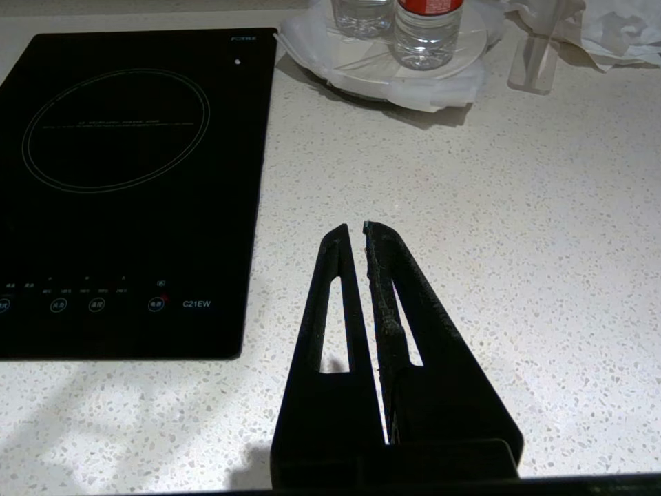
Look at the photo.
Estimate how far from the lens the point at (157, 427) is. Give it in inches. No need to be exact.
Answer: approximately 11 inches
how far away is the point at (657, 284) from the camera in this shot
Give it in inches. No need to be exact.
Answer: approximately 13 inches
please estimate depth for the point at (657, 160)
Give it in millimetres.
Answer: approximately 413 millimetres
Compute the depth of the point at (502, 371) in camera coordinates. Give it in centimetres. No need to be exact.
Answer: approximately 30 centimetres
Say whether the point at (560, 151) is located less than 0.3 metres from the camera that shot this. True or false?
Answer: false
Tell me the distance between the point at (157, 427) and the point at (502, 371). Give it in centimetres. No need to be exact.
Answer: approximately 23 centimetres
